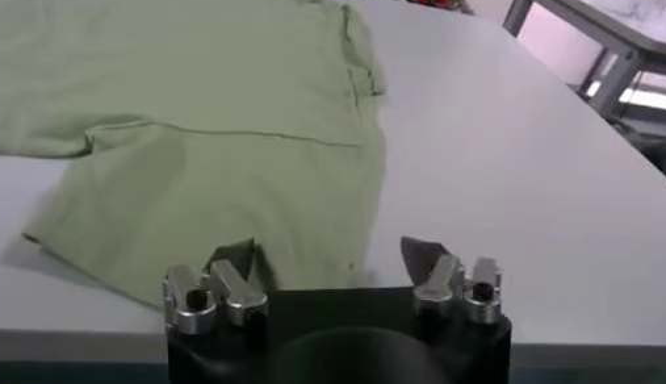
Q1. What's the z-distance of the point at (459, 121) from the camera?
A1. 15.3 inches.

Q2. is the point at (612, 158) nearer to camera compared to the point at (311, 91)
A2. Nope.

Q3. Let me know the depth of the point at (36, 66).
A3. 11.3 inches.

Q4. What's the distance from my viewpoint to the point at (463, 200)?
A4. 11.9 inches.

Q5. Distance of the point at (616, 33) from the lens?
A5. 36.3 inches.

Q6. How far does the point at (45, 170) lie from the point of view of this shot?
A6. 9.0 inches.

Q7. If you stretched a string from the point at (459, 121) straight to the point at (463, 200), how long would it be?
A7. 4.4 inches.

